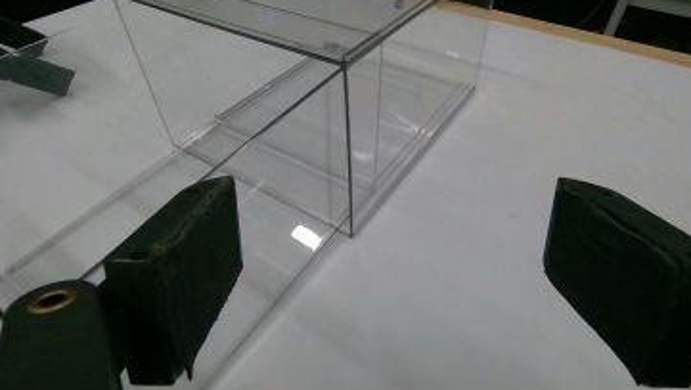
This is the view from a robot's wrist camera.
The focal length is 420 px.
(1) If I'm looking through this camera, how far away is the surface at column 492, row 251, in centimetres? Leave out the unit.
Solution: 23.3
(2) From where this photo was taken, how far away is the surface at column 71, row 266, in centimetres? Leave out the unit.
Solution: 23.4
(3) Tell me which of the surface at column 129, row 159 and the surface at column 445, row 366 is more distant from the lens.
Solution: surface at column 129, row 159
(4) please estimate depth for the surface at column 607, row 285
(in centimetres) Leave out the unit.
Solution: 7.9
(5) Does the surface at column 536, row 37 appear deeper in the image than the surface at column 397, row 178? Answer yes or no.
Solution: Yes.
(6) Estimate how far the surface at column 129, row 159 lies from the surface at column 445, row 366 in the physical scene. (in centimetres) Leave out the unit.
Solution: 24.7
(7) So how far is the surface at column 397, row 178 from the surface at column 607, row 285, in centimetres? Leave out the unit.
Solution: 19.1
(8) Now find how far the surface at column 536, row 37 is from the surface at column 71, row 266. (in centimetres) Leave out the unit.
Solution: 44.2
